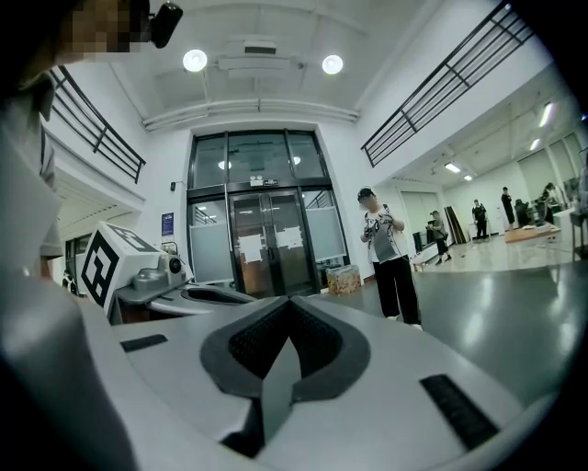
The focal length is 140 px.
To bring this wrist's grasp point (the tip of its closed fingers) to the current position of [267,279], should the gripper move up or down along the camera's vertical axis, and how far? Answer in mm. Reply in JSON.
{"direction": "down", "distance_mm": 992}

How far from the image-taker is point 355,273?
2.723 meters

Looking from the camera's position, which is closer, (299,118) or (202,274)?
(202,274)

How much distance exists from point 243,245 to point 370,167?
4102 millimetres

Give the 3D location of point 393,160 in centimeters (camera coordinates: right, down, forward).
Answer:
(252.7, -168.8, 270.2)

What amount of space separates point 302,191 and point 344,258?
6.595 feet

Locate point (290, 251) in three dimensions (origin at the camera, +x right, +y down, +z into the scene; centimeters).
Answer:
(2.4, 47.6, 303.3)

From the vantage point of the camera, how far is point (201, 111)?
8.707 feet

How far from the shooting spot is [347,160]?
3.484 meters

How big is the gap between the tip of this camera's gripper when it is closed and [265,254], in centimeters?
289.1

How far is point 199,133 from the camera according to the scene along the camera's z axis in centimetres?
305.7

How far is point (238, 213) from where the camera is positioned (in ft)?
9.641

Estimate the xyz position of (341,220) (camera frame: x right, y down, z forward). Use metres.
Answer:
(1.312, -0.247, 3.396)

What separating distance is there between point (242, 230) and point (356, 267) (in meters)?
2.599

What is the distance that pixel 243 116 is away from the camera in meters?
3.133

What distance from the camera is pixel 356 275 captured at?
272.9 cm

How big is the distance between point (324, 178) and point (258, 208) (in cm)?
191.0

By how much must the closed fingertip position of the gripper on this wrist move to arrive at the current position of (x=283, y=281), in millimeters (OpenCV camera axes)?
(-127, 1069, 2782)

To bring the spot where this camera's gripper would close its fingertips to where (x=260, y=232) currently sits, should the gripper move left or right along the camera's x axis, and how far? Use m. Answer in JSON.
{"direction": "left", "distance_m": 0.626}

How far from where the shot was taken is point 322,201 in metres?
3.557

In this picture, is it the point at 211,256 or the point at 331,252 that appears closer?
the point at 211,256

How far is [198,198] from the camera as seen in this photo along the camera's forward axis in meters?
2.814

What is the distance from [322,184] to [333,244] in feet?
5.100

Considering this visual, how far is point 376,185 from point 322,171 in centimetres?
156.4
